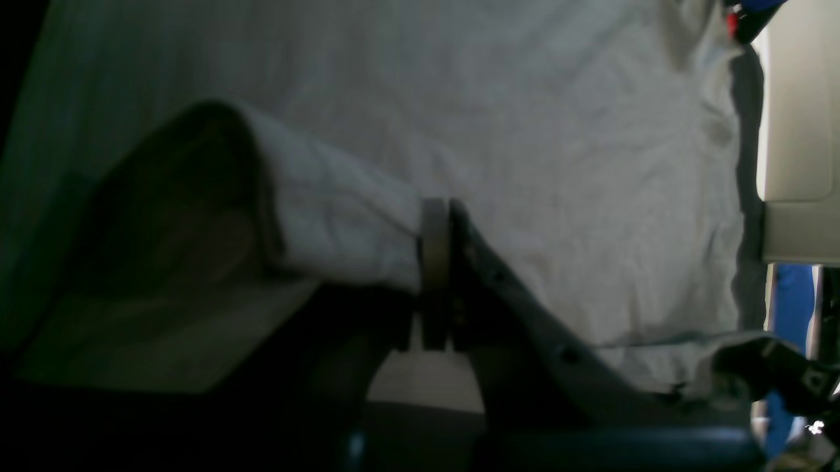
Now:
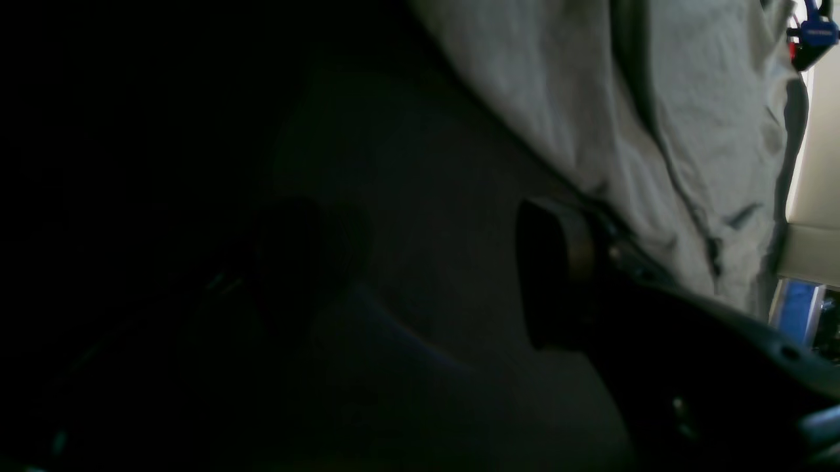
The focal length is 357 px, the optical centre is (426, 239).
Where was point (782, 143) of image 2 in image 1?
[732, 130]
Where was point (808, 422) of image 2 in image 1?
on the gripper
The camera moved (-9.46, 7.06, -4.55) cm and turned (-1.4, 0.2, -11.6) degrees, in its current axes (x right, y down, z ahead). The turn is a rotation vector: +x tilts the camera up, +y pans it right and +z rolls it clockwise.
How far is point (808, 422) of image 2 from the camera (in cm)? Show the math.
Same point in image 1: it moves with the camera, so can't triangulate
Estimated depth ~ 4.5 cm
